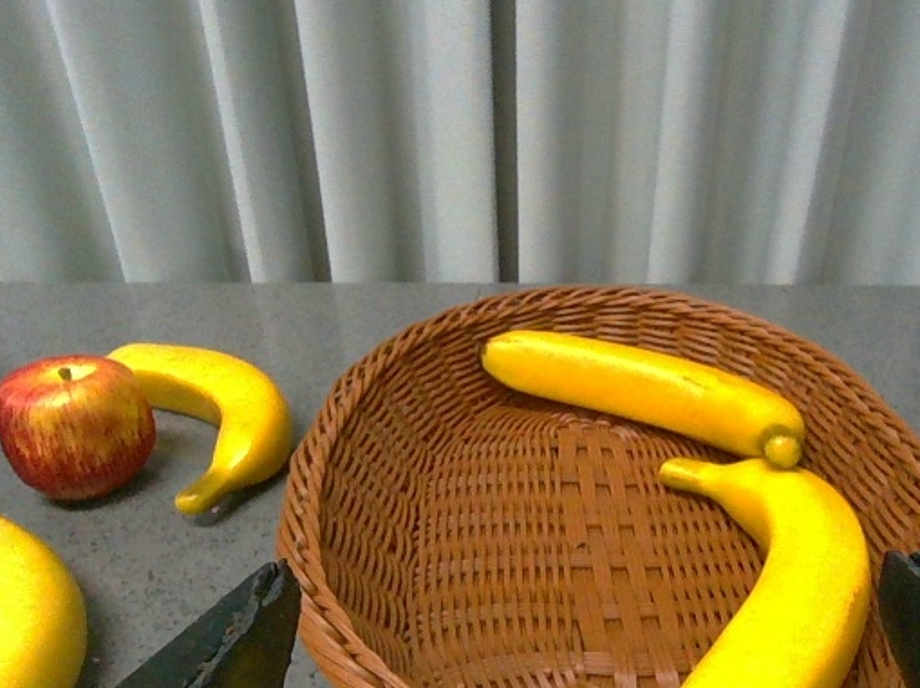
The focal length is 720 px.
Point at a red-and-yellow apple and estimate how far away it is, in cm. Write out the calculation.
Location: (71, 414)
Opposite edges: (42, 359), (108, 492)
Size in the image = √((108 − 42)² + (492 − 359)²) = 148 px
Actual size ≈ 7.3 cm
Depth = focal length × actual size / size in the image = 720 × 7.3 / 148 = 35.5 cm
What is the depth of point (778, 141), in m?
0.62
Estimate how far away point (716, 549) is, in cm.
32.1
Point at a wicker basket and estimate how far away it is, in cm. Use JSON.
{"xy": [514, 602], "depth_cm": 29.4}
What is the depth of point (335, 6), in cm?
55.9
